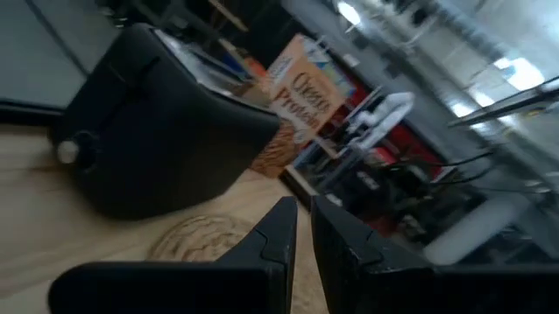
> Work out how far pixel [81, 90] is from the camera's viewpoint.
Around 11.2 inches.
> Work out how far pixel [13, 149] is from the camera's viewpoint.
Around 11.0 inches.
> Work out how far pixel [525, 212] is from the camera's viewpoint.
Around 174.5 inches.
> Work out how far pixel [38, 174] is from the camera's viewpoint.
Around 11.0 inches.
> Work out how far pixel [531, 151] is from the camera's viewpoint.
Around 167.2 inches.
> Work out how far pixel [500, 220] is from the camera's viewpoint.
Around 179.5 inches.
